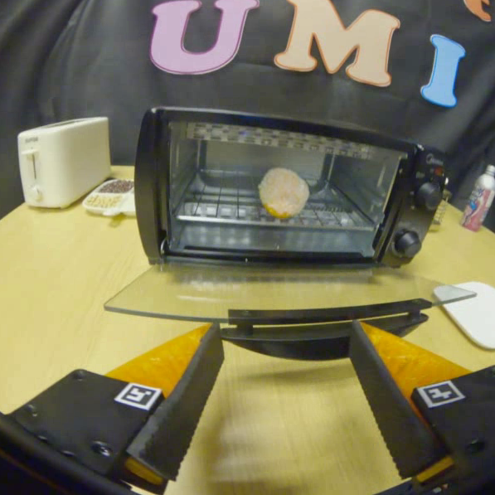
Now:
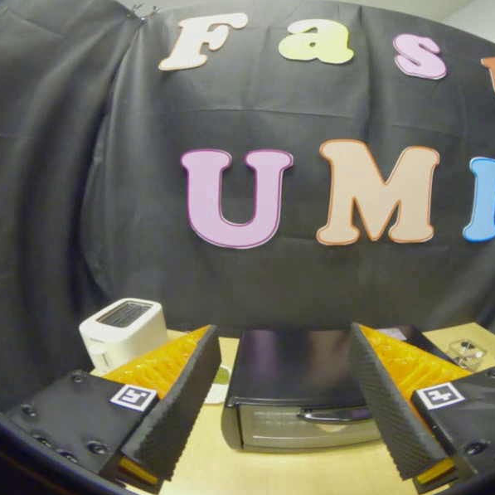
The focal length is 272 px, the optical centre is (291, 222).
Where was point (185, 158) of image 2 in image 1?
[156, 8]
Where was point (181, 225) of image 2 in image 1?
[141, 61]
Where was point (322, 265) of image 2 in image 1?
[277, 90]
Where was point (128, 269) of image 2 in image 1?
[80, 106]
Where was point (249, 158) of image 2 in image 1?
[218, 2]
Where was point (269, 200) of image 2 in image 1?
[232, 31]
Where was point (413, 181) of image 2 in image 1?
[373, 34]
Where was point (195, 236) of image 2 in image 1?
[152, 68]
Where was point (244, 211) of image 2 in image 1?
[205, 42]
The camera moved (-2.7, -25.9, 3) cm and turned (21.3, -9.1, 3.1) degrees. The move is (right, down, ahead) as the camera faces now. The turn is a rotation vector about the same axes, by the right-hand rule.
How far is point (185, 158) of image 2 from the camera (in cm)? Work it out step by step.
In image 1: (156, 8)
Lens distortion: too large to triangulate
Depth by eye ≈ 68.0 cm
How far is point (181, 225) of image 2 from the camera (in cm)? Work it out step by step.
In image 1: (141, 61)
Lens distortion: too large to triangulate
Depth by eye ≈ 69.5 cm
